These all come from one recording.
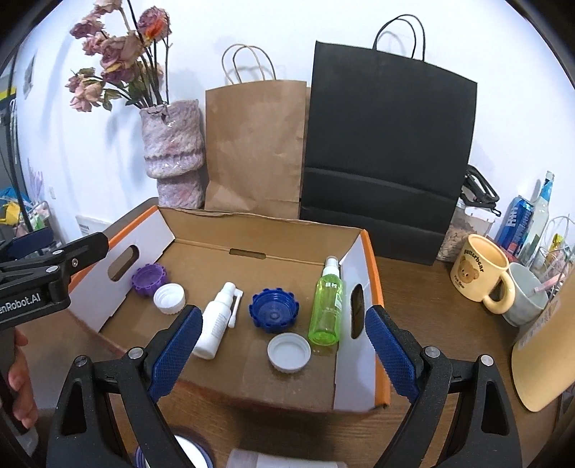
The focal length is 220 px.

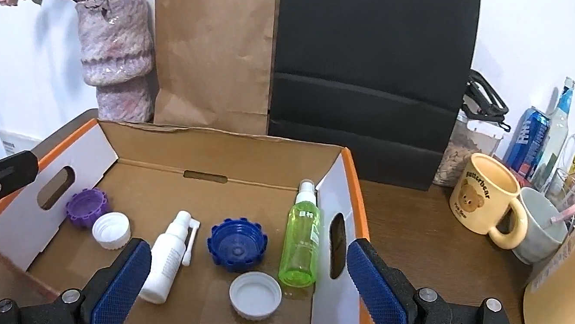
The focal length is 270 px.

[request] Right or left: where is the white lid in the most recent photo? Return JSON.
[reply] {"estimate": "left"}
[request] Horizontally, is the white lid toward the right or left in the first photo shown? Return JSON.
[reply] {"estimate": "left"}
